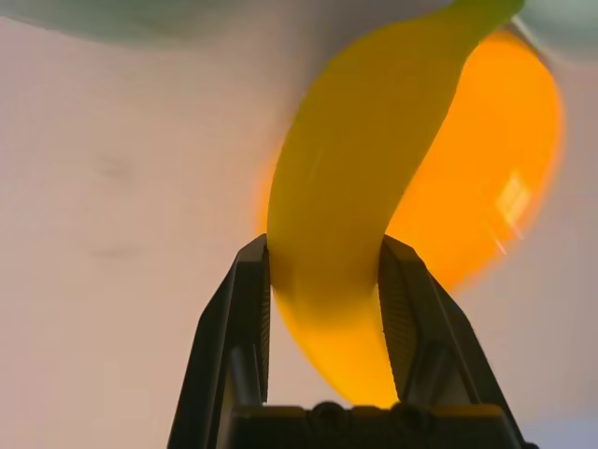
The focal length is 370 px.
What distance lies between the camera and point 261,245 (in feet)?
0.385

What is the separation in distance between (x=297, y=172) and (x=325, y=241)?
0.022m

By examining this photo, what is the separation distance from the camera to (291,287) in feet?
0.377

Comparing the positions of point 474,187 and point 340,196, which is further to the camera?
point 474,187

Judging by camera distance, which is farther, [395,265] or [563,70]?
[563,70]

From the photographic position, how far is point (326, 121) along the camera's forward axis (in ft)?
0.351

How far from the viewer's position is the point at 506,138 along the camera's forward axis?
19.3cm

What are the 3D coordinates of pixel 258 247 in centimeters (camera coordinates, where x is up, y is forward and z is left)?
(-0.7, 11.5, 1.1)

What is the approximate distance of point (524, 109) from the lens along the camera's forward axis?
0.640 ft

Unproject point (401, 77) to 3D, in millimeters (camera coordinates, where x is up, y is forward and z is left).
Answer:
(43, 108, -32)

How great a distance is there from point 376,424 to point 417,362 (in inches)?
1.11

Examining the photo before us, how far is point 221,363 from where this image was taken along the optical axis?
0.074m

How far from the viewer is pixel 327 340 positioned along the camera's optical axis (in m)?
0.121

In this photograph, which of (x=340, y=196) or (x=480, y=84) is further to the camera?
(x=480, y=84)

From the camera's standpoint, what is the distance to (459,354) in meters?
0.079

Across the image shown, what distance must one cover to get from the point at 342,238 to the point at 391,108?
41 millimetres

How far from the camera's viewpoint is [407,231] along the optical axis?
205 millimetres

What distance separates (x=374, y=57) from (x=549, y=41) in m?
0.141

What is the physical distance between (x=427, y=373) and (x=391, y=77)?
0.265ft

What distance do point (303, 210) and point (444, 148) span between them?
11.2cm

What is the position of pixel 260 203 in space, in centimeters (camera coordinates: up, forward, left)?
(1.1, 19.1, 1.7)
